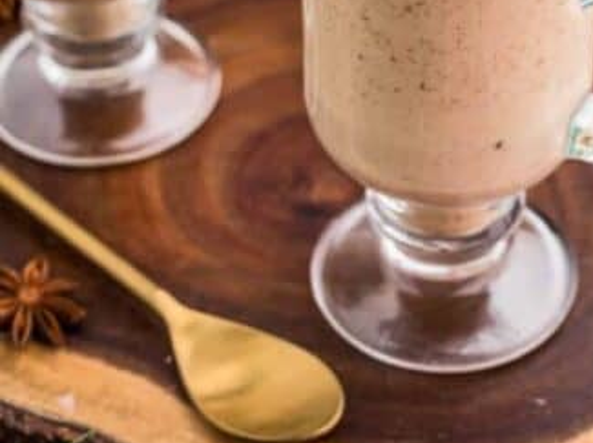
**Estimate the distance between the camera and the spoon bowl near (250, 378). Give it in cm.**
73.0

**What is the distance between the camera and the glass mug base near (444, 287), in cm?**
77.3

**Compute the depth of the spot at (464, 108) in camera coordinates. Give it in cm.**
70.4

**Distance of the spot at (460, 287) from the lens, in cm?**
77.3

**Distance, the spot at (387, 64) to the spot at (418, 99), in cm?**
1.1

